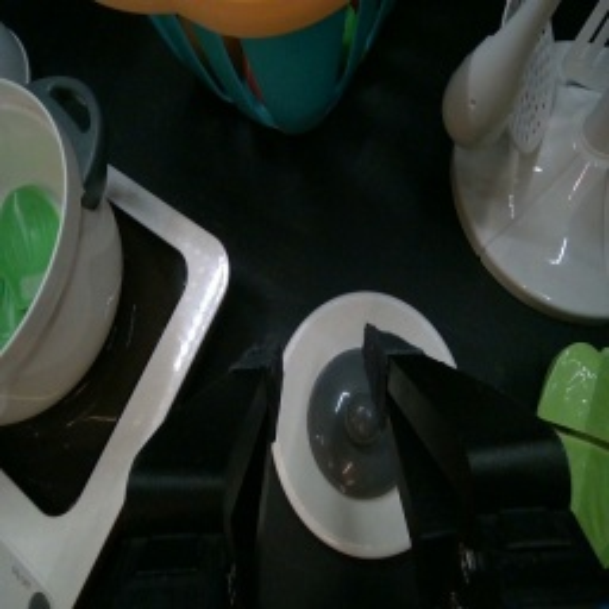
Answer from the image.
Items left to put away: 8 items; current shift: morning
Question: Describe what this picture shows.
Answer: A black two-fingered gripper is over a round white lid-like object with a grey centre and knob, on a dark surface with a white pot, a teal basket-like container, a white utensil holder and a bright green object around it.

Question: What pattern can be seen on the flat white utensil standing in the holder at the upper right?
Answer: It has a pattern of small holes.

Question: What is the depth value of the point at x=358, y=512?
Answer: 18.3 cm

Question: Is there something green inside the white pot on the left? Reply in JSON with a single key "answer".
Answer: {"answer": "yes"}

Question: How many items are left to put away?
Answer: 8 items

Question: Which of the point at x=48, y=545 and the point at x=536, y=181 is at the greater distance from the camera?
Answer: the point at x=536, y=181

